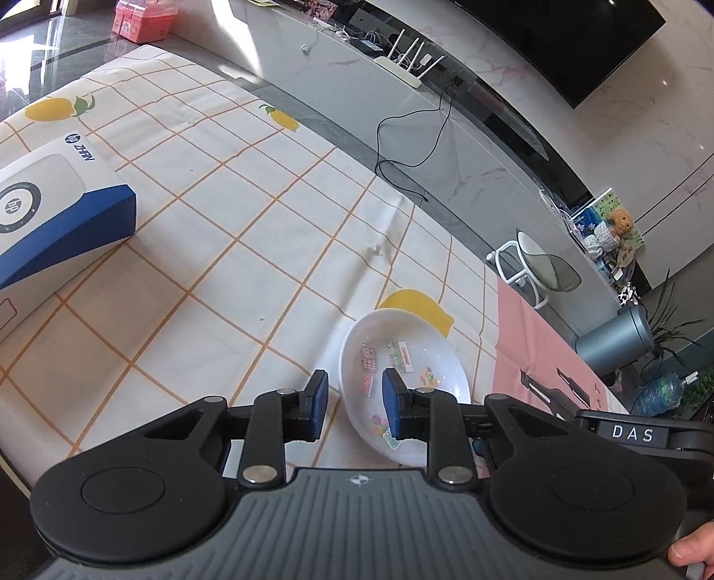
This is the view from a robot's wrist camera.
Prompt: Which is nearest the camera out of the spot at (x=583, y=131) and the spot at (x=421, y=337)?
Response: the spot at (x=421, y=337)

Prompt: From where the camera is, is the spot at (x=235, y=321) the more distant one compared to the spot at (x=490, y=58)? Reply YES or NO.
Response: NO

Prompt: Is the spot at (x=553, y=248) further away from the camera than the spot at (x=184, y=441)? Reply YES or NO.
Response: YES

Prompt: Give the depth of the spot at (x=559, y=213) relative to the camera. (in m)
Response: 1.24 m

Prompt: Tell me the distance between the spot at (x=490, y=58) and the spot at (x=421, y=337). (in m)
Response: 1.33 m

